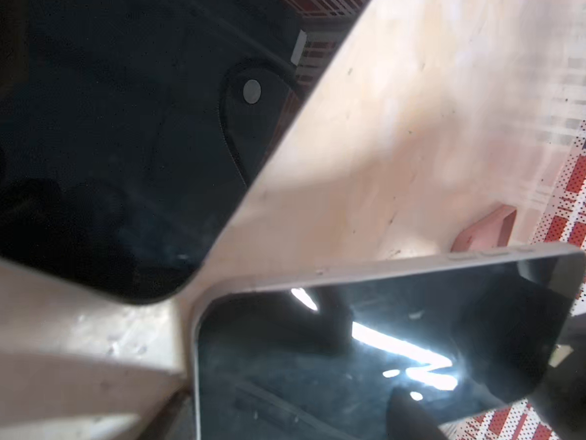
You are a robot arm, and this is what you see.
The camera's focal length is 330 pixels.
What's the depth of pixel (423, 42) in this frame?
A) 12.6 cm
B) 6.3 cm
A) 12.6 cm
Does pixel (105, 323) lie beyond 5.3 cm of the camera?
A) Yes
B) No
A) Yes
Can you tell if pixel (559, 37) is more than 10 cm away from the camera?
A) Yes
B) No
A) Yes
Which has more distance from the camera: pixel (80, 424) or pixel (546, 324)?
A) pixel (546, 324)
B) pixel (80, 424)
A) pixel (546, 324)
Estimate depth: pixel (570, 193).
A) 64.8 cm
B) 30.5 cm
A) 64.8 cm
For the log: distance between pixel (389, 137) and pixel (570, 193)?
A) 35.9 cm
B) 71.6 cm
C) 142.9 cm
B) 71.6 cm
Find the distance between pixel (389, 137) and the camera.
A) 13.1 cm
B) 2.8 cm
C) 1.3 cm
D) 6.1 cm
A) 13.1 cm
